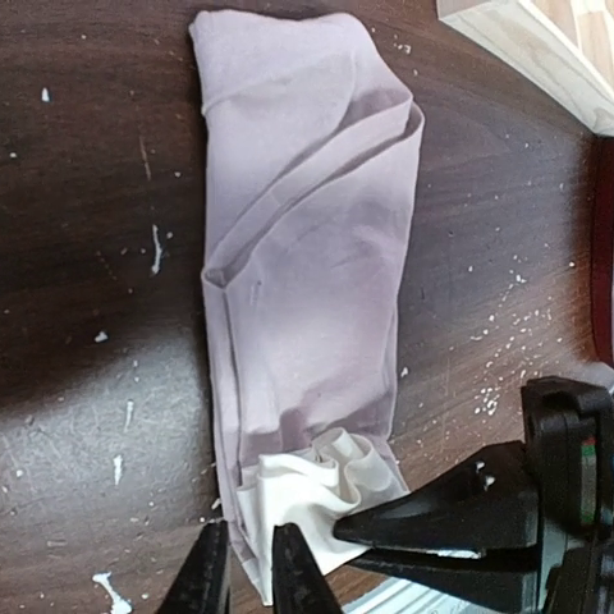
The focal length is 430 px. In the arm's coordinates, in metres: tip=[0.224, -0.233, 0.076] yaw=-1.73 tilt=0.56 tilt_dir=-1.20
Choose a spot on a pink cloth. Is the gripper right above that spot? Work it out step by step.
Pink cloth: pixel (315, 127)
Going straight down, the gripper lands at: (166, 434)
Gap right in the image: about 0.058 m
Gap up in the image: about 0.116 m
Image right, in the arm's axes = (cos(yaw), sin(yaw)) = (cos(-1.73), sin(-1.73)) = (-0.159, -0.987)
Image up, in the arm's axes = (-sin(yaw), cos(yaw)) = (0.987, -0.159)
Move = gap right * image right + gap up * image up = 0.058 * (-0.159, -0.987) + 0.116 * (0.987, -0.159) = (0.105, -0.076) m
Target = tip + move = (0.224, -0.233) + (0.105, -0.076) = (0.329, -0.309) m
Distance to move = sqrt(0.105^2 + (-0.076)^2) = 0.130 m
Lined up (within 0.02 m)? 0.130 >= 0.02, so no
